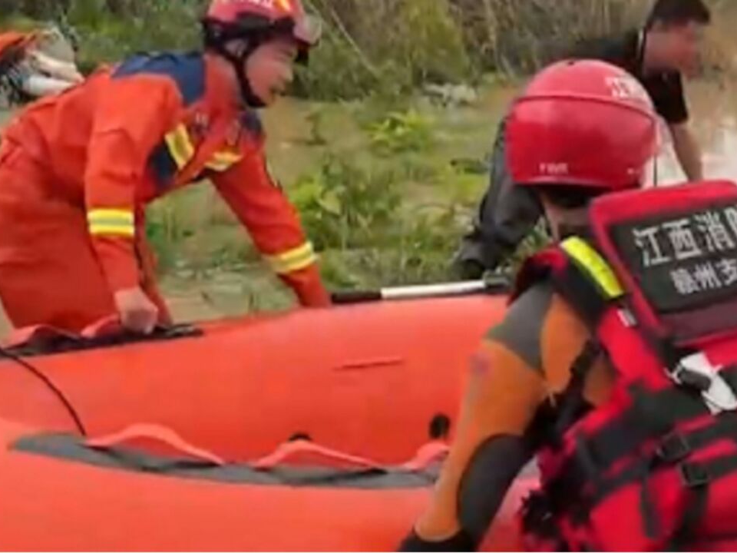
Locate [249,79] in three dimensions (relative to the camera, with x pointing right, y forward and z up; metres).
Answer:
(-0.26, 4.30, 0.44)

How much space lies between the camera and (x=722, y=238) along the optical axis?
8.61 feet

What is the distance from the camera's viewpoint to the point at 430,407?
13.7ft

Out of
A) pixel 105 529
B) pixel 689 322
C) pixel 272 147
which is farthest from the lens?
pixel 272 147

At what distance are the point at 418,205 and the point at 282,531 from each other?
17.5 feet

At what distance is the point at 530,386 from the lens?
8.55 ft

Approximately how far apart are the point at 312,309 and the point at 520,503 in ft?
4.99

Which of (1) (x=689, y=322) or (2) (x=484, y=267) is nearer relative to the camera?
(1) (x=689, y=322)

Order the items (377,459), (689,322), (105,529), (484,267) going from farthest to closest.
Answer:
(484,267), (377,459), (105,529), (689,322)

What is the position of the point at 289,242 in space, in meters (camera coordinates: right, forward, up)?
(-0.19, 4.67, 0.08)

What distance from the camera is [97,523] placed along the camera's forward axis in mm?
3027

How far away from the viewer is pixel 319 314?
14.2 feet

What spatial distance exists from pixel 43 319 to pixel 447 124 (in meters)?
6.18

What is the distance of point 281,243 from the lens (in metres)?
4.67

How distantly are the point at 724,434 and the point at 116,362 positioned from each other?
71.0 inches

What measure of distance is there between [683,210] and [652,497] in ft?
1.31

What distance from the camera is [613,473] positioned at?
8.37ft

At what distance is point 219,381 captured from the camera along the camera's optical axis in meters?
4.04

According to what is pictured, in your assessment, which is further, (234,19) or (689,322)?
(234,19)

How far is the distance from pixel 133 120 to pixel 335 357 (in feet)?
2.19

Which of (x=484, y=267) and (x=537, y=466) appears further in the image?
(x=484, y=267)

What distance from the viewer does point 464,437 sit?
265 cm

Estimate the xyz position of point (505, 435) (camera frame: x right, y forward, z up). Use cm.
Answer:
(19, 263, -22)
